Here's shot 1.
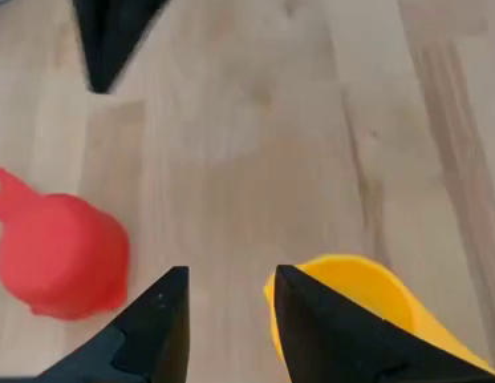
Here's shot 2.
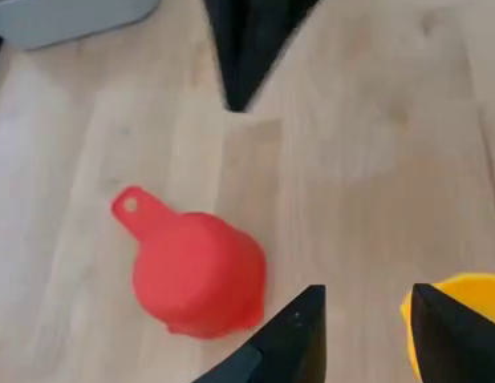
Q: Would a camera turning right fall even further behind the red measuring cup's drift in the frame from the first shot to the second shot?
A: No
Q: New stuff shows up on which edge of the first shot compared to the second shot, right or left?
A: Right
